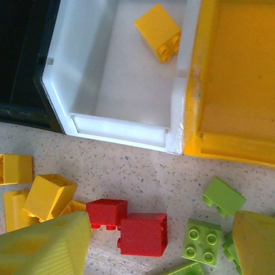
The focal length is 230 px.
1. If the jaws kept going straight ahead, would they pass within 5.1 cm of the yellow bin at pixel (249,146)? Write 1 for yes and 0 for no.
0
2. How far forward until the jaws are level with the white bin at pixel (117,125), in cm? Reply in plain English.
12.2 cm more.
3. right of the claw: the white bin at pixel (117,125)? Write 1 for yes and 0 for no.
0
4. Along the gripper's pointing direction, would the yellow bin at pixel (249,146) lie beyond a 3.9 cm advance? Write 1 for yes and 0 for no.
1
